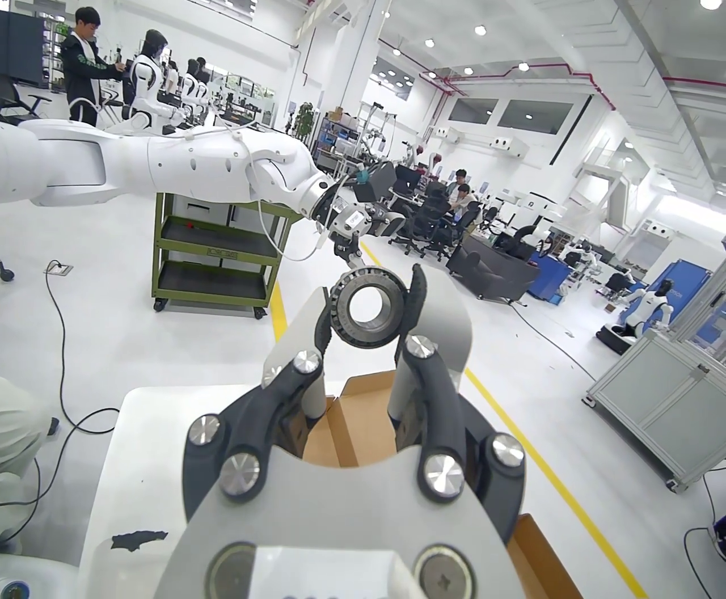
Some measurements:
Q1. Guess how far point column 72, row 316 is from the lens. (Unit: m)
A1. 1.248 metres

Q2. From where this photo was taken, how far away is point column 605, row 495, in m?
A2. 1.494 metres

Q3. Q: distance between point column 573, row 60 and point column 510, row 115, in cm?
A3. 244.0 centimetres

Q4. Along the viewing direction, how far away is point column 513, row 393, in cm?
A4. 208.4 centimetres

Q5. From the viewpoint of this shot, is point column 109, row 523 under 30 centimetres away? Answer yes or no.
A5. no

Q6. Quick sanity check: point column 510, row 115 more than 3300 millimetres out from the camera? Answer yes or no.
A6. yes

